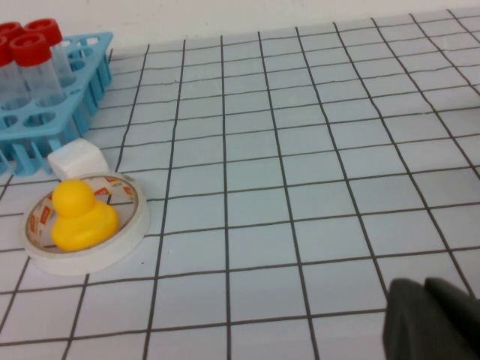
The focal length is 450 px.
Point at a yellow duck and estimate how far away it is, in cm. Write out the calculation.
Pixel: (85, 221)
Edge pixels: (84, 181), (84, 247)
Apparent span = 247 − 181 = 66 px
Physical span ≈ 4.5 cm
Distance from the camera = focal length × physical span / apparent span = 450 × 4.5 / 66 = 30.7 cm
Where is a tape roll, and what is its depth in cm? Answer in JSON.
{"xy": [114, 185], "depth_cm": 33.9}
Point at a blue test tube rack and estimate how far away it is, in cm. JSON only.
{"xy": [34, 130], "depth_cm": 33.8}
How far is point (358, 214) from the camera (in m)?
0.31
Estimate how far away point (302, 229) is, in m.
0.30
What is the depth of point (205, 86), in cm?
45.9
